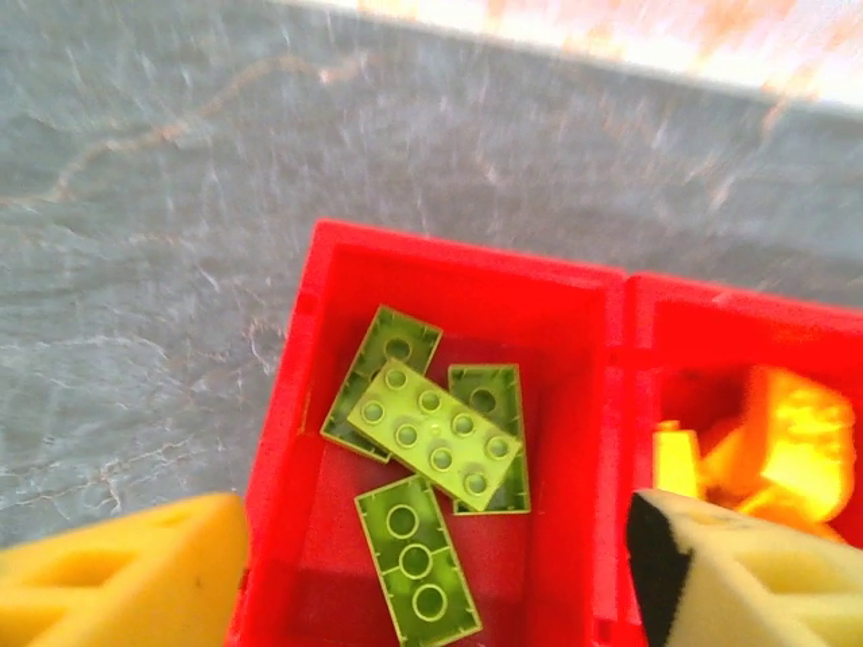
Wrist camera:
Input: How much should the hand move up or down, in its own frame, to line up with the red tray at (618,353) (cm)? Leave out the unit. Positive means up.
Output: -2.1
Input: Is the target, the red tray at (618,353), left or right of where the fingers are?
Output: right
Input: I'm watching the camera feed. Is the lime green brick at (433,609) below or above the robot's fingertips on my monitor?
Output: below
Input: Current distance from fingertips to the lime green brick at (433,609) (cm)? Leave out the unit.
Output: 13.6
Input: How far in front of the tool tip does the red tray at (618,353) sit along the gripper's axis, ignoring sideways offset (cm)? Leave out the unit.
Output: 10.0
